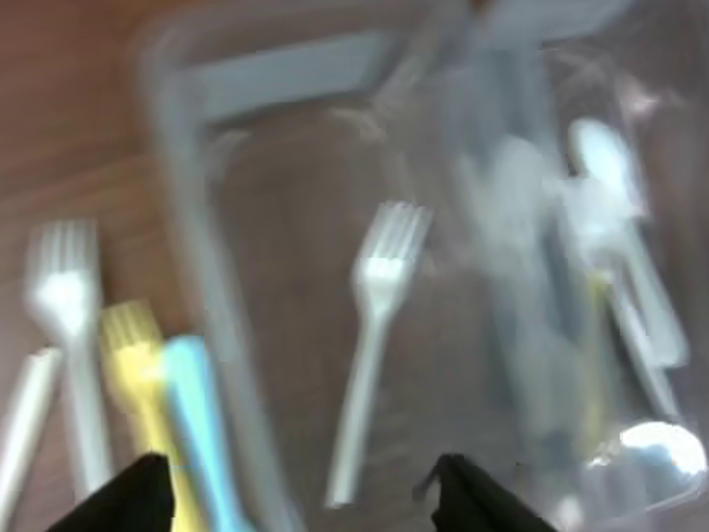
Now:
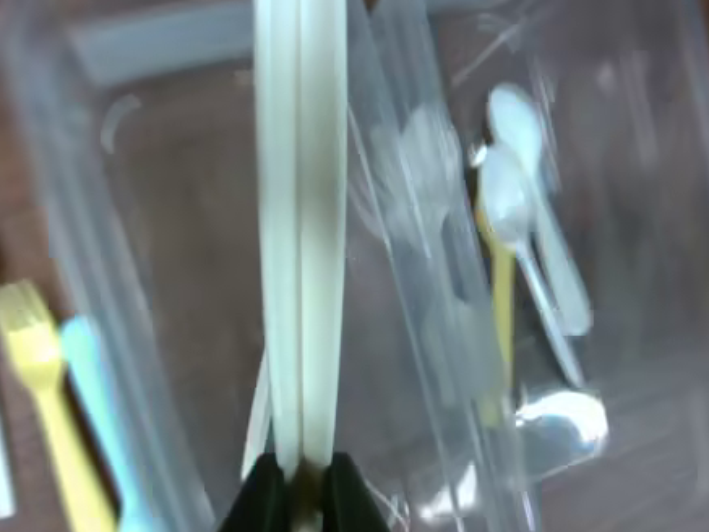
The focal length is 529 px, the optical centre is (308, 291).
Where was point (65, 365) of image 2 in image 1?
[165, 385]
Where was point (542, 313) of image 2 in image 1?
[635, 343]
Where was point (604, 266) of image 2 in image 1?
[697, 296]
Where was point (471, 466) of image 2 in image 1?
[570, 500]
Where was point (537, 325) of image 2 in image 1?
[625, 354]
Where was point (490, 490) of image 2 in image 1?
[586, 526]
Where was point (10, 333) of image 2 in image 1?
[116, 351]
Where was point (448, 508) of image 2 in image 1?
out of view
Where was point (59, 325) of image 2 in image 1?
[163, 344]
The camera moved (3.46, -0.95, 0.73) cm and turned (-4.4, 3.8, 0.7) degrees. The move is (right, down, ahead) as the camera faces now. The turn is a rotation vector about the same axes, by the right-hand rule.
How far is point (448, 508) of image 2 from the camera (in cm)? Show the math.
Same point in image 1: out of view, so can't triangulate
Estimated depth: about 32.8 cm
